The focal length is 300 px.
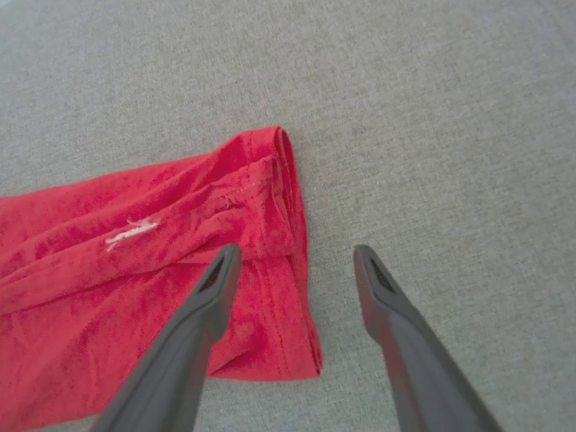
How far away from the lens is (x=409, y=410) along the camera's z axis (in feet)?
0.202

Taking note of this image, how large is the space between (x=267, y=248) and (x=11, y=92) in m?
0.247

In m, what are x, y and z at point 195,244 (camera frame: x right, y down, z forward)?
(-0.044, 0.013, 0.141)

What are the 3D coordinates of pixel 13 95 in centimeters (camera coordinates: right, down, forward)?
(-20.8, -9.2, 22.1)

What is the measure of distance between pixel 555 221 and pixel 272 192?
128 millimetres

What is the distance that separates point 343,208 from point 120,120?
146 millimetres

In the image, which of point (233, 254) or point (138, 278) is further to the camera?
point (138, 278)

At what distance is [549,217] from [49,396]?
10.04 inches

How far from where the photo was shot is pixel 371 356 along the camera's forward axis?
13.3 centimetres

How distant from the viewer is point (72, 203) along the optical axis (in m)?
0.164

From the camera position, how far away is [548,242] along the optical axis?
12.5 centimetres

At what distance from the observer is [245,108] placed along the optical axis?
0.165 meters

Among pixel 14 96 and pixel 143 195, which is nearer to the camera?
pixel 143 195

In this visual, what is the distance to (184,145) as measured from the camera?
6.62 inches

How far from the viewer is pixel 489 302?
127 millimetres

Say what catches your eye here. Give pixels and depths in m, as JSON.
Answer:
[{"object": "garment", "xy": [95, 263], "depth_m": 0.146}]

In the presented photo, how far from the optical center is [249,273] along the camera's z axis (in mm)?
140

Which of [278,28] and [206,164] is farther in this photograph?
[278,28]
